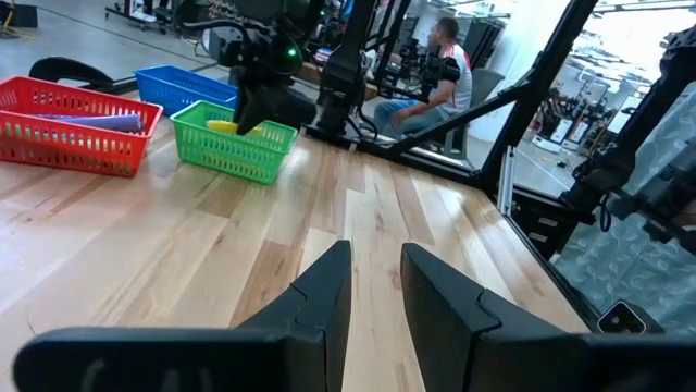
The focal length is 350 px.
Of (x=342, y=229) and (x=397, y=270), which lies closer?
(x=397, y=270)

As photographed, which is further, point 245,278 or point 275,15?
point 275,15

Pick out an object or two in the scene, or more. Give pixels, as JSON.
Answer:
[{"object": "seated person", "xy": [463, 83]}]

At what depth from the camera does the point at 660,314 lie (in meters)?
1.72

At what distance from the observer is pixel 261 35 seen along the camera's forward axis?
41.3 cm

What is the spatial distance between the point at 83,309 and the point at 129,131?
0.832ft

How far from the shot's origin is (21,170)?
0.35 meters

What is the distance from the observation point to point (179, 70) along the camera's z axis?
645mm

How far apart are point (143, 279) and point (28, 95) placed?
30.2cm

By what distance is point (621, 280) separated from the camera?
1950 millimetres

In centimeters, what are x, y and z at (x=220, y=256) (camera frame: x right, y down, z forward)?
(-12.3, 5.3, 33.2)

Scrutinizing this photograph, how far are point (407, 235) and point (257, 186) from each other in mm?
215

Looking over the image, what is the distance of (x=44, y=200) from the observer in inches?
12.60

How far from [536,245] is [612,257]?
1641 mm

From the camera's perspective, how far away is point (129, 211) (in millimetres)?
347

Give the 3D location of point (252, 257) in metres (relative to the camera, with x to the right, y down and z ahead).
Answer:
(-0.096, 0.056, 0.346)

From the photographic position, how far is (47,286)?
24.9 centimetres

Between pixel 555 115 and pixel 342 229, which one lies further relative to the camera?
pixel 555 115
